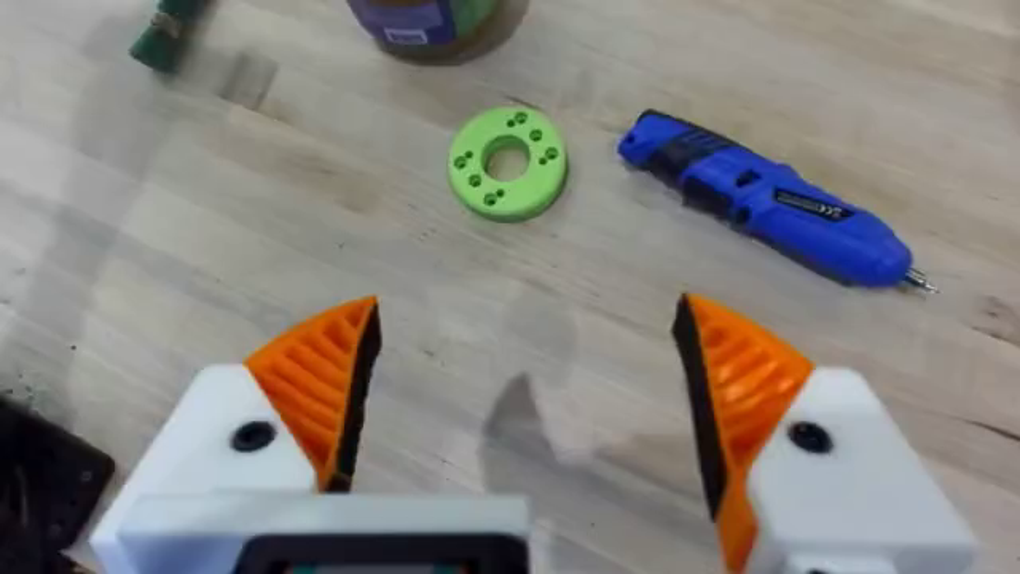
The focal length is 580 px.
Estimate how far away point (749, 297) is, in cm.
41.4
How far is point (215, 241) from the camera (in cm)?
46.9
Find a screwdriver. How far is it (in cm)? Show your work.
Location: (735, 184)
Opposite edges: (631, 129), (936, 288)
Span in the image = sqrt((936 - 631)^2 + (288 - 129)^2) = 344 px
Real span: about 23.8 cm
Depth = focal length * real span / span in the image = 580 * 23.8 / 344 = 40.1 cm
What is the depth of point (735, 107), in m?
0.449
